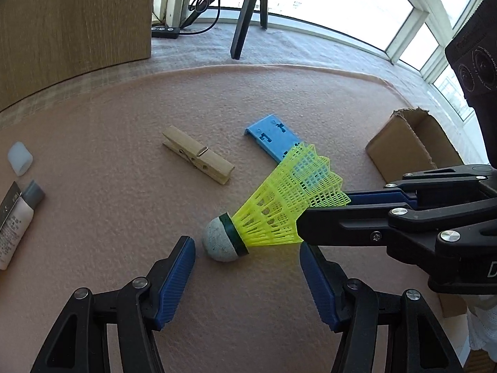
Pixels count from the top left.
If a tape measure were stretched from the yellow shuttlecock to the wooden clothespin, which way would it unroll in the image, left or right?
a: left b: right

a

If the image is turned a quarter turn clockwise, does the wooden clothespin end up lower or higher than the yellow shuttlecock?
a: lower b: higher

b

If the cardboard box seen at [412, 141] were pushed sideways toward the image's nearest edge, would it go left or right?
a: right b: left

a

